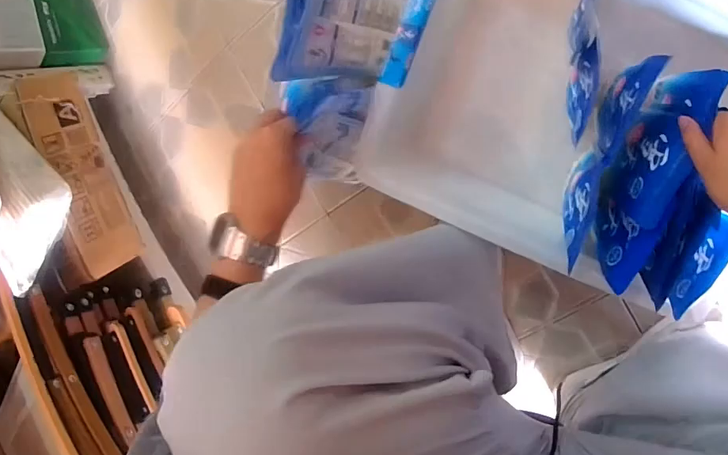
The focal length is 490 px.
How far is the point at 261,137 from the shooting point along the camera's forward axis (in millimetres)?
423

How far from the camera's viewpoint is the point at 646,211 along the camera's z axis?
38.2 cm

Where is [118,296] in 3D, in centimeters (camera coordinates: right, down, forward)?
(-35.8, 10.7, 64.0)

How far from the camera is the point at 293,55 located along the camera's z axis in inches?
18.08

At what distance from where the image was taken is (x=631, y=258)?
15.68 inches

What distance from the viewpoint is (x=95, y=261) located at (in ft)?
1.989

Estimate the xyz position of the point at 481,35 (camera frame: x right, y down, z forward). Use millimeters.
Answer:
(137, -228, 538)

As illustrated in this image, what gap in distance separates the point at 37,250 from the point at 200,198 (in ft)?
1.135

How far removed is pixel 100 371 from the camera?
0.533 m

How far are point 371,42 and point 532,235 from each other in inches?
10.86

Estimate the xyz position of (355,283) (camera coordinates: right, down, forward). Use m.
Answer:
(-0.006, 0.036, 0.307)

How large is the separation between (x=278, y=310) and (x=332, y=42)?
330 mm

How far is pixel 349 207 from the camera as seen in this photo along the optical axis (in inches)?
27.39

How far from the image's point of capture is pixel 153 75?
0.764 m

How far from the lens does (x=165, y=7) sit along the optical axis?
719 mm
